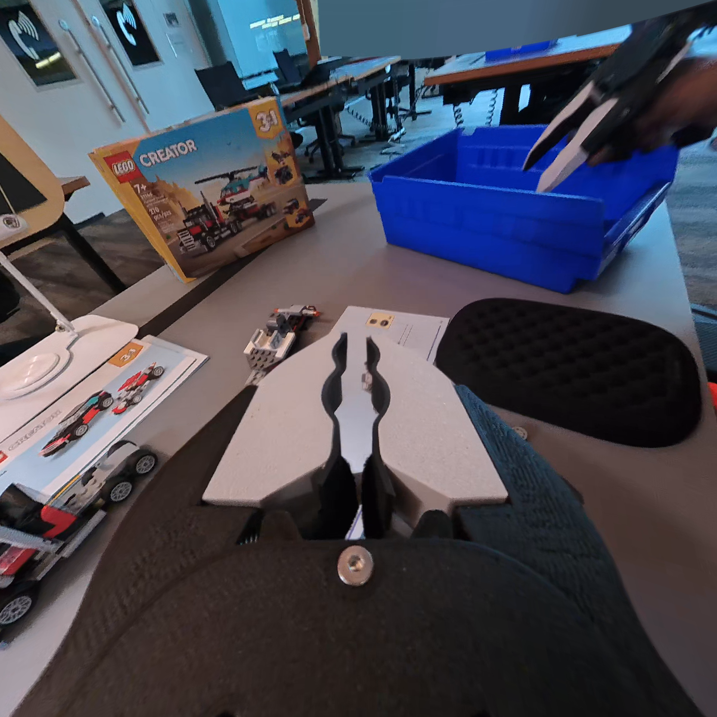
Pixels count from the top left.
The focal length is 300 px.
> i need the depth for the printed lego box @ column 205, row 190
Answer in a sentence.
That's 453 millimeters.
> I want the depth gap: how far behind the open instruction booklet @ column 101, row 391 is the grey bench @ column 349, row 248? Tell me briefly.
Just about 140 millimeters.
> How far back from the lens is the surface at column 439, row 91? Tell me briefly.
4982 millimeters.
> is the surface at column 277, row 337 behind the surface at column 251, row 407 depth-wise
yes
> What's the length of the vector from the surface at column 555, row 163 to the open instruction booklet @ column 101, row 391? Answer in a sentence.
It comes to 560 millimeters.
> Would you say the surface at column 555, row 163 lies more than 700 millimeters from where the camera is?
no
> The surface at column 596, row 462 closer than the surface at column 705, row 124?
yes
